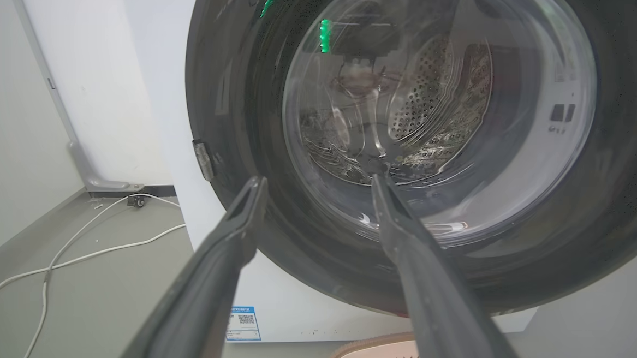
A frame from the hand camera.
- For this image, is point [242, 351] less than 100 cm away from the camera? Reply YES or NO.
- YES.
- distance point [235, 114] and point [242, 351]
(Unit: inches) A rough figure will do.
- About 20 in.
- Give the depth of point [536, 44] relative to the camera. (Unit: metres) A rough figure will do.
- About 0.29 m.
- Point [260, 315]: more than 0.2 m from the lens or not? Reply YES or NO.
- YES.
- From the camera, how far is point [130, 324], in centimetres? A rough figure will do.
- About 62 cm.
